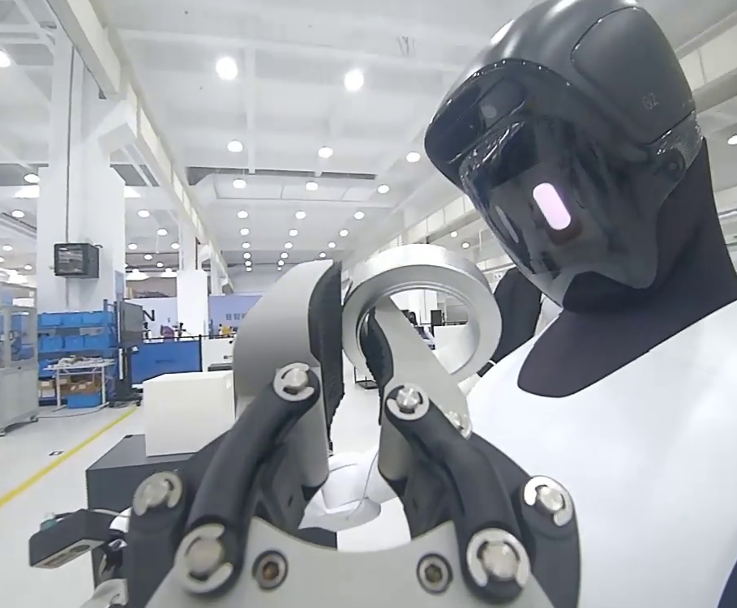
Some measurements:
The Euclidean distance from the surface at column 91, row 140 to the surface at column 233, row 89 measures 7.4 ft.
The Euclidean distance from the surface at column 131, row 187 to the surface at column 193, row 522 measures 27.5 ft.
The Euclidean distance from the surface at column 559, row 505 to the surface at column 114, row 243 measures 23.3 ft.
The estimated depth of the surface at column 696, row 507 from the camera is 0.7 ft.
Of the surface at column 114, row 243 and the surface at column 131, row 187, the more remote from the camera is the surface at column 131, row 187.
